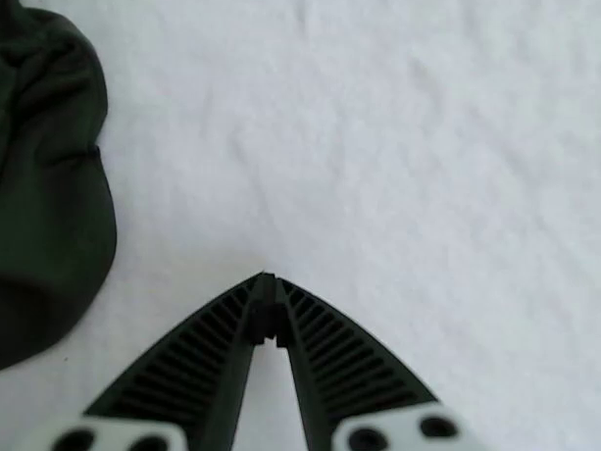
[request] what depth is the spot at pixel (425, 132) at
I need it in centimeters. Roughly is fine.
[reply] 13 cm
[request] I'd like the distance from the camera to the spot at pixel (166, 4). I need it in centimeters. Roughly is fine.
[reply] 14 cm
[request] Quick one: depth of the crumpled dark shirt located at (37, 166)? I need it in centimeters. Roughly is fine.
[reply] 12 cm
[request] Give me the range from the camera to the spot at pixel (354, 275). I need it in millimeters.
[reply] 133 mm
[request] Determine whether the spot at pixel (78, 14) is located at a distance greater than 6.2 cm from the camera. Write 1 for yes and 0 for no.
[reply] 1
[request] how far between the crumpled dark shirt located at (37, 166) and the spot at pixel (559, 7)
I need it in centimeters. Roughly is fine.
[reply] 15 cm
